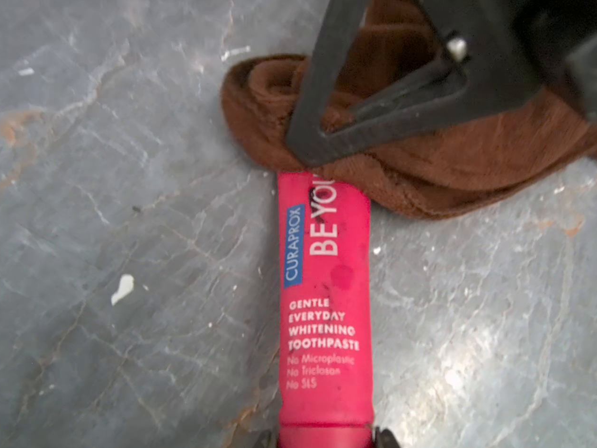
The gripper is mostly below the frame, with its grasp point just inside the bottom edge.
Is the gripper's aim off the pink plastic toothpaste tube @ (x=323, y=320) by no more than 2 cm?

nope

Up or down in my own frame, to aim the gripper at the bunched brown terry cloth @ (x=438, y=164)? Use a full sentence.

To aim directly at the bunched brown terry cloth @ (x=438, y=164), the end effector must shift, in its own frame, up.

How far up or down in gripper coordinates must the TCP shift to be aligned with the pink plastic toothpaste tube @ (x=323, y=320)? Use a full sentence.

The up/down move of the end effector in its own frame that lines it up with the pink plastic toothpaste tube @ (x=323, y=320) is 0.030 m up.

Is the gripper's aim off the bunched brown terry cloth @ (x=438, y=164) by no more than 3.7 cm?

nope

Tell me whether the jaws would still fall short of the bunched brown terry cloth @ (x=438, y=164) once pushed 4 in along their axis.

nope

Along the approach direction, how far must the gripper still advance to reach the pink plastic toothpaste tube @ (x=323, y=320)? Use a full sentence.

Depth-wise, along the approach, the pink plastic toothpaste tube @ (x=323, y=320) lies in front of the fingers by 0.016 m.

